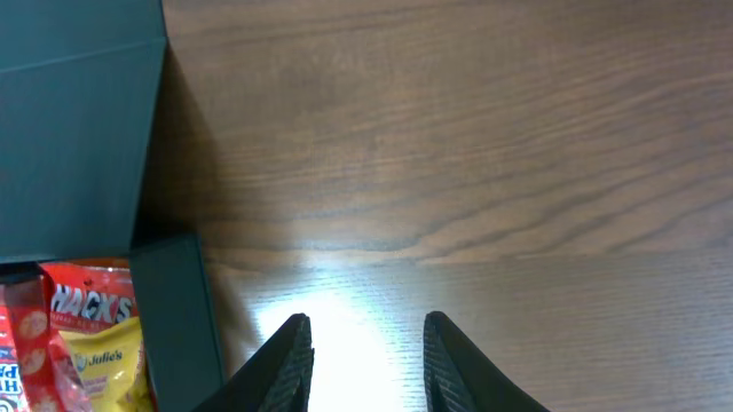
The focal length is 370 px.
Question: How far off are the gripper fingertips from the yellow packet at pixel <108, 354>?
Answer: 10.3 in from the fingertips.

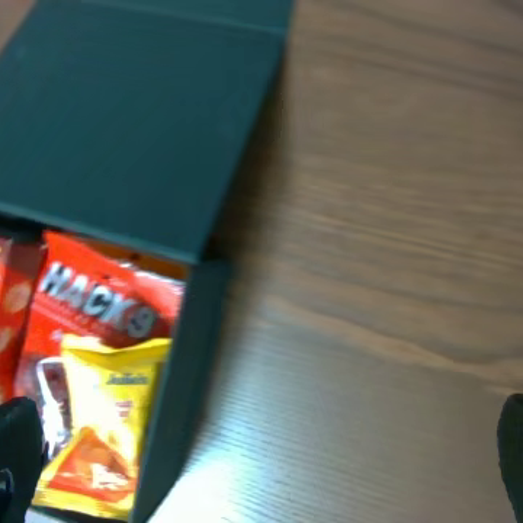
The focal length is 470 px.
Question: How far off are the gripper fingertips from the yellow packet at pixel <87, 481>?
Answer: 9.4 in from the fingertips.

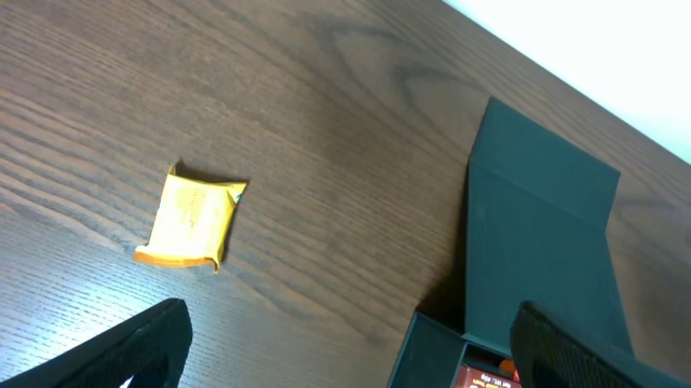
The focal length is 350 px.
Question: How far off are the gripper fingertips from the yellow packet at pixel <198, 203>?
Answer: 8.4 in from the fingertips.

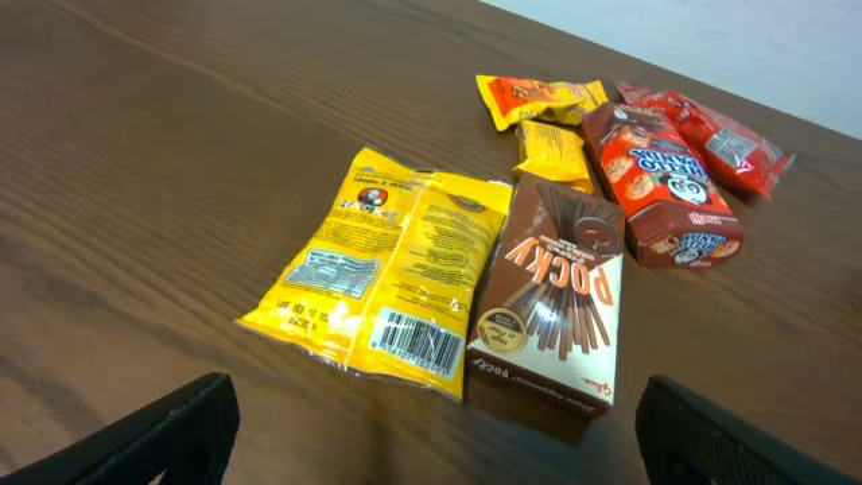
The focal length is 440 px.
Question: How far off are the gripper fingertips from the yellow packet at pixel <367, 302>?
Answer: 4.9 in from the fingertips.

